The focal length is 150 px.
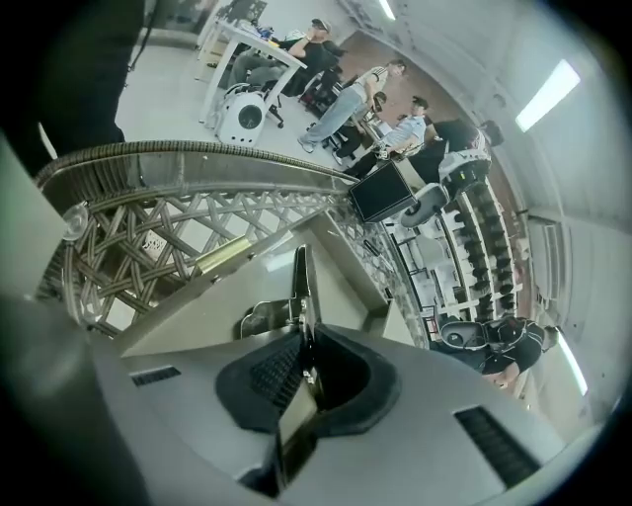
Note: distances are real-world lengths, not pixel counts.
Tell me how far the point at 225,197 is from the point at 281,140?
178.7 centimetres

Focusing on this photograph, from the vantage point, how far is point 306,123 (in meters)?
2.125

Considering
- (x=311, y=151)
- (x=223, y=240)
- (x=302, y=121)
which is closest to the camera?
(x=223, y=240)

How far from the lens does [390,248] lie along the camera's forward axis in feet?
1.224

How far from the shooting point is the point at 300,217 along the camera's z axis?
205mm

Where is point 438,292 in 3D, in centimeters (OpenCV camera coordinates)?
(212.6, 71.1, 205.6)

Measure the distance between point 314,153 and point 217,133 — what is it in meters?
1.324

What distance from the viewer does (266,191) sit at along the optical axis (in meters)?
0.184

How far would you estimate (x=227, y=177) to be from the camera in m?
0.149

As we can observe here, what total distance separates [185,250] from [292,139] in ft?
6.751

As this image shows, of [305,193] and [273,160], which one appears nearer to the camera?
[273,160]

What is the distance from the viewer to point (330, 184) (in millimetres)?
303

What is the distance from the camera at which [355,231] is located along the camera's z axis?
0.294 metres

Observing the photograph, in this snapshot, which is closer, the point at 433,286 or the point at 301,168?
the point at 301,168

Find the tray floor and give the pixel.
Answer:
(332, 295)

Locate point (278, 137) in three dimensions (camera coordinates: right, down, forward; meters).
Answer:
(-0.396, -1.277, 1.440)

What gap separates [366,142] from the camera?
2475 mm

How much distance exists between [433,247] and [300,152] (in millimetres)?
1949
